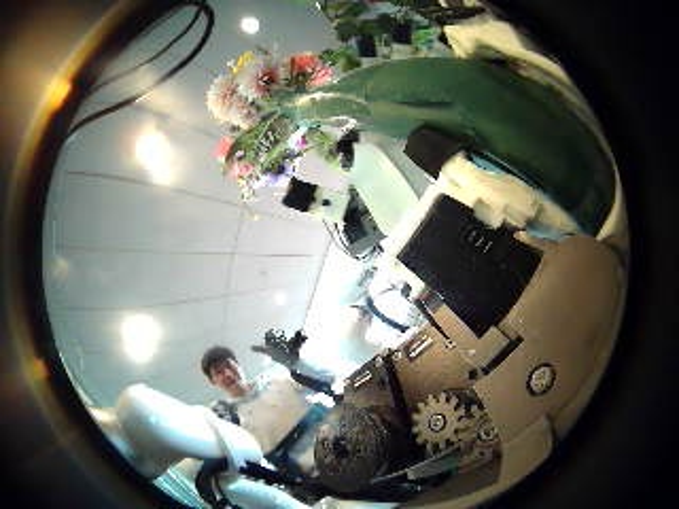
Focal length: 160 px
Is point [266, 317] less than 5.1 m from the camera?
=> yes
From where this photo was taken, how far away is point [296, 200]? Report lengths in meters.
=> about 0.13 m
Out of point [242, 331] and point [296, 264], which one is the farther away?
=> point [296, 264]
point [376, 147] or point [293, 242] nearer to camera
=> point [376, 147]
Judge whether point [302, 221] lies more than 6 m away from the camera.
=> no
